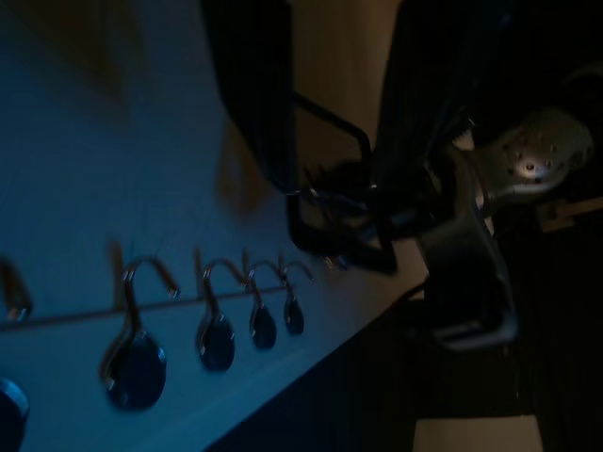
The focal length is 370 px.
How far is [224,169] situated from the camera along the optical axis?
17.7cm

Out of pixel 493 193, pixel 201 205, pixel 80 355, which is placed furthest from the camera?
pixel 493 193

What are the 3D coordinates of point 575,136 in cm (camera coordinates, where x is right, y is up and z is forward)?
(20.2, 7.4, 27.7)

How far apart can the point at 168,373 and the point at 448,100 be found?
115mm

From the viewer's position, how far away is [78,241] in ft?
0.341

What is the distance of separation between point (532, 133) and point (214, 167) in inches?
9.75

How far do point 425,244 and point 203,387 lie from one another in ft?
0.546

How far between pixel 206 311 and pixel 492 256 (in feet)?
0.588

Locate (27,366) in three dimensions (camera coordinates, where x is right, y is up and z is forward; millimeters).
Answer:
(-65, -31, 87)

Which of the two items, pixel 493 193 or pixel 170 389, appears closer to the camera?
pixel 170 389

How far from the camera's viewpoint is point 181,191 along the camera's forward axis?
0.482 feet

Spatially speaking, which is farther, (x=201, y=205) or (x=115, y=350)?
(x=201, y=205)

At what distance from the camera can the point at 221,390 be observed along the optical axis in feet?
0.488

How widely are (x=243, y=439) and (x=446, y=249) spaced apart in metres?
0.166

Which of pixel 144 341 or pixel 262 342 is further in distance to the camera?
pixel 262 342

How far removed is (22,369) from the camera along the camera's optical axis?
86 mm

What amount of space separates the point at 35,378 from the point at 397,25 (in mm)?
110

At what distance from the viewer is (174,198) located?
14.3 cm

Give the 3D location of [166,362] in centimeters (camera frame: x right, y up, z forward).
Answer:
(-4.6, -4.2, 12.4)

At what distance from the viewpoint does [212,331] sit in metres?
0.149

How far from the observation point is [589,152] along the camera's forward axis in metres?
0.280

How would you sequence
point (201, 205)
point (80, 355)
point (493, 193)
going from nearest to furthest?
point (80, 355), point (201, 205), point (493, 193)

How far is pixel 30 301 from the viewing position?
3.53 inches
